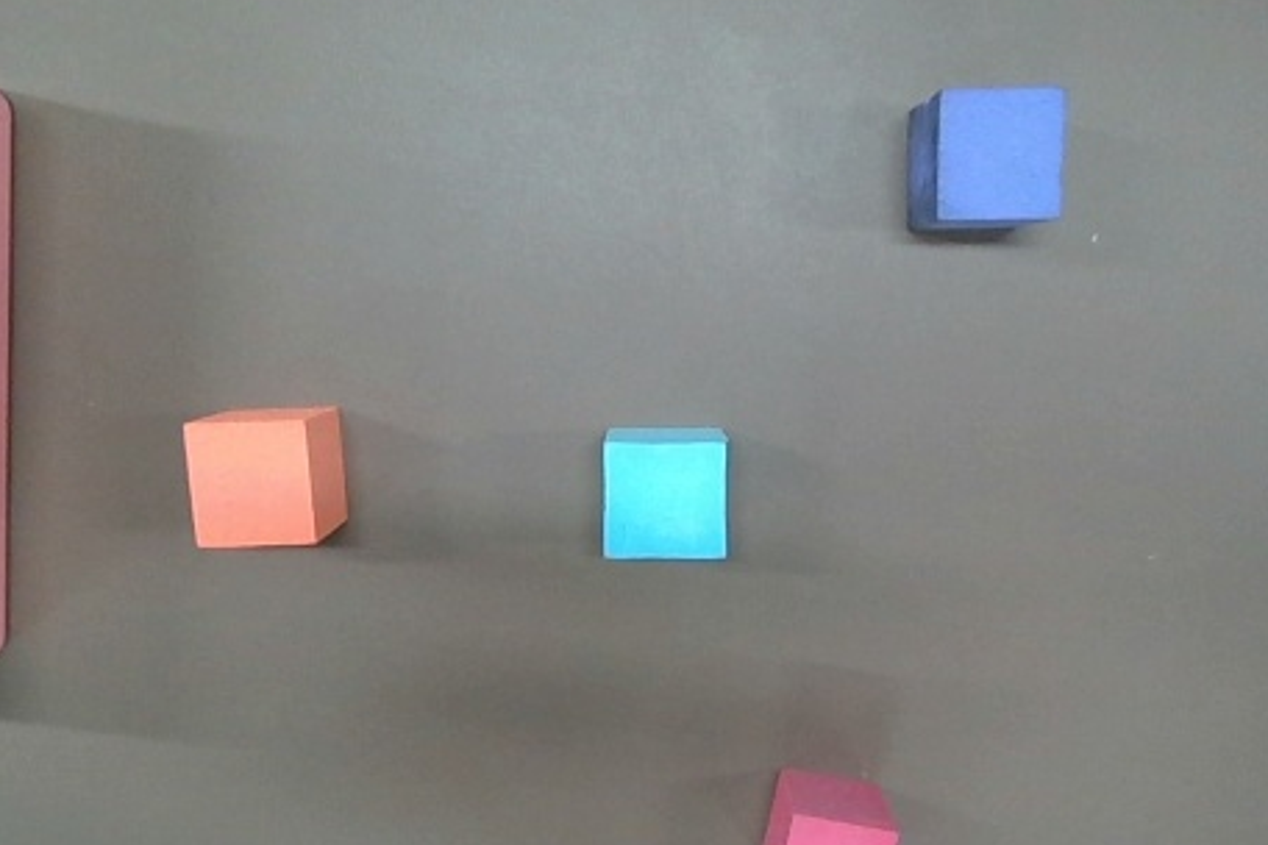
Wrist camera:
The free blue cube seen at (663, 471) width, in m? Roughly 0.060 m.
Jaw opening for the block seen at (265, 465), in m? 0.075 m
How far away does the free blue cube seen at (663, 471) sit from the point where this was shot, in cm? Depth: 53.1 cm.
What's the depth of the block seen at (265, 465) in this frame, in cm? That's 52.4 cm.
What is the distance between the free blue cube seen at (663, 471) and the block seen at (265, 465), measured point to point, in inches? My estimate is 7.6 in.
